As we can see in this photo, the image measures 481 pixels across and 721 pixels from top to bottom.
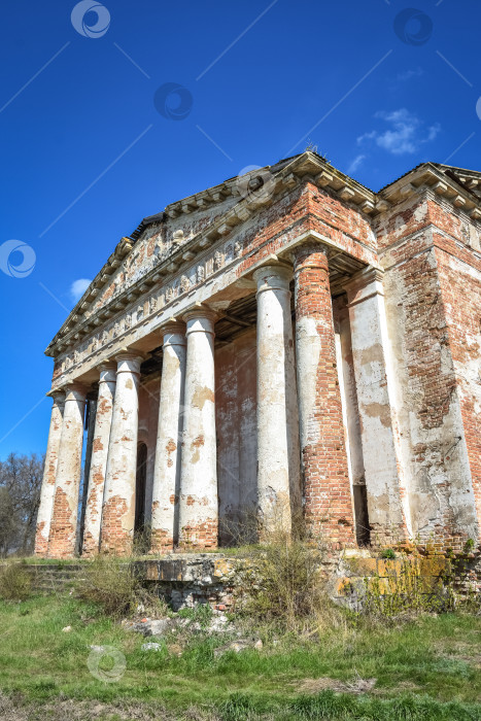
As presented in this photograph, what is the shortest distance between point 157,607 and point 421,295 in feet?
24.1

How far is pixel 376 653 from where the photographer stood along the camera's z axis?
218 inches

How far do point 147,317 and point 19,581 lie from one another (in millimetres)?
7374

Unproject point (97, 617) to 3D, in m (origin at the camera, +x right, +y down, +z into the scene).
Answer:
(-2.33, 4.19, 8.63)

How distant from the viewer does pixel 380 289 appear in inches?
435

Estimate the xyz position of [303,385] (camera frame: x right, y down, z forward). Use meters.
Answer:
(1.11, 0.45, 9.37)

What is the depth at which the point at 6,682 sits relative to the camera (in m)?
5.38

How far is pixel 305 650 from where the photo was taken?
5906 millimetres

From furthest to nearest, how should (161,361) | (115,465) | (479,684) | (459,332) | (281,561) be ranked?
(161,361), (115,465), (459,332), (281,561), (479,684)

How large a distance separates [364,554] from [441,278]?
17.4 feet

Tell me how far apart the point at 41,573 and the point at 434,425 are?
30.6ft

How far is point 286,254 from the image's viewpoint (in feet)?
34.9

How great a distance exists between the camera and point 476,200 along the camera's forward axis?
11.6 meters

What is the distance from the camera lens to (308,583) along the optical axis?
7.07m

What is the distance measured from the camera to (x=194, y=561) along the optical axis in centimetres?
814

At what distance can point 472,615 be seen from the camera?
7.44m

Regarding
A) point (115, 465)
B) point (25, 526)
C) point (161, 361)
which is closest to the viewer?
point (115, 465)

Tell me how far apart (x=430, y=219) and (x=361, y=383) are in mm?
3526

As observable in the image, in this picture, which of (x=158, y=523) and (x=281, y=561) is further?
(x=158, y=523)

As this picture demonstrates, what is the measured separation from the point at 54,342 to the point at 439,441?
15.7 metres

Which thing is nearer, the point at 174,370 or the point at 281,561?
the point at 281,561

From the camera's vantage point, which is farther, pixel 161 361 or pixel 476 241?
pixel 161 361

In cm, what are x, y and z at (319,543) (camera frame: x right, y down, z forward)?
(121, 278, 805)
